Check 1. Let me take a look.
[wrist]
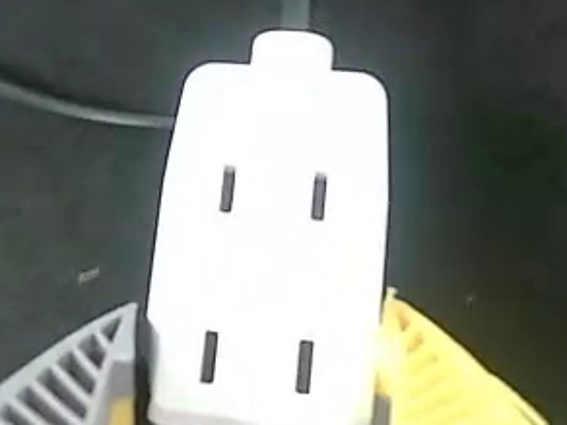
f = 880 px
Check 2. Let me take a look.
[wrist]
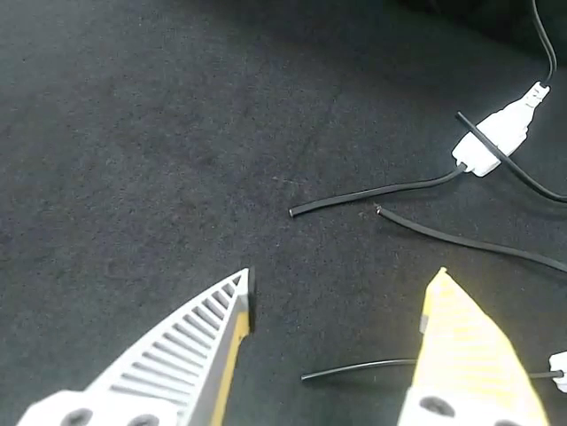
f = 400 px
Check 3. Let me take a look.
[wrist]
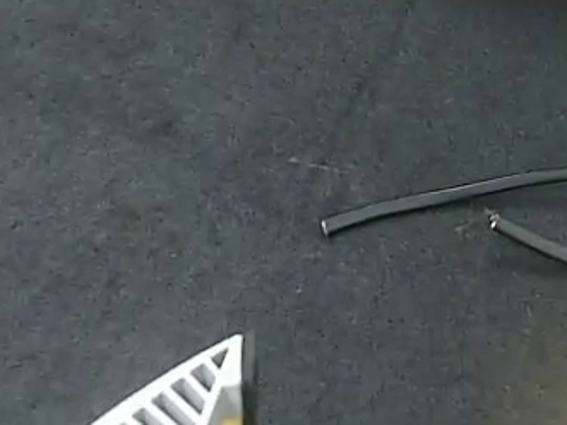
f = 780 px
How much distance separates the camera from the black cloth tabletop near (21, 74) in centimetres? Measured from the camera, the black cloth tabletop near (21, 74) is 26.0 cm away.
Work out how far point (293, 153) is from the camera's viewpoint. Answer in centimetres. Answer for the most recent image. Point (293, 153) sits 25.8 cm from the camera.
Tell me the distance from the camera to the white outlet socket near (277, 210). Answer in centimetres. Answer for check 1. The distance between the lens and the white outlet socket near (277, 210) is 12.9 cm.
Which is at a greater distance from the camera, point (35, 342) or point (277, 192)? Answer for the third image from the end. Depth comparison of point (35, 342) and point (277, 192): the farther is point (35, 342).
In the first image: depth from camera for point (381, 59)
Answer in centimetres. The scene depth at point (381, 59) is 17.6 cm.
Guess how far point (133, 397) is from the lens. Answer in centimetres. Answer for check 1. From the lens, point (133, 397) is about 11.7 cm away.
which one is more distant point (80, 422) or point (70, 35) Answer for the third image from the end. Seen from the camera, of point (80, 422) and point (70, 35) the further one is point (70, 35).
